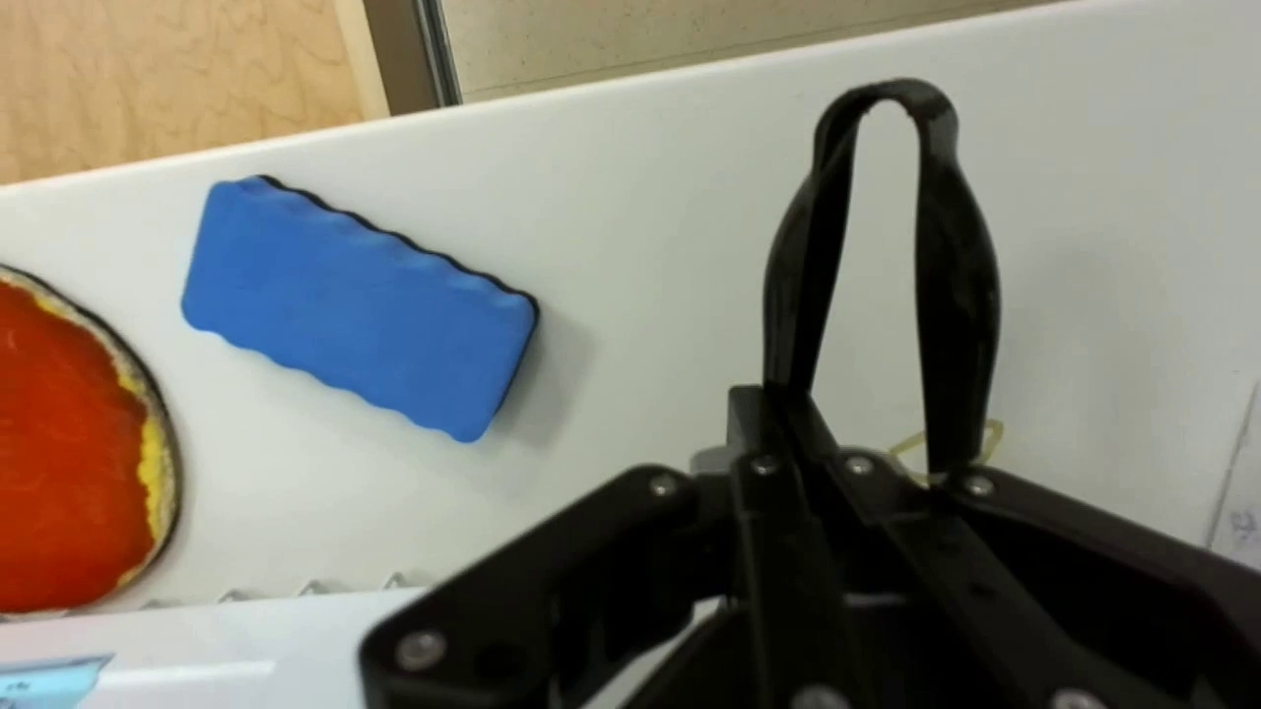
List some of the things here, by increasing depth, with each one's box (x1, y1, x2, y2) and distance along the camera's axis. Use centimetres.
1. blue whiteboard eraser: [181, 176, 539, 442]; 22.8 cm
2. beige rubber band: [888, 419, 1005, 485]; 24.8 cm

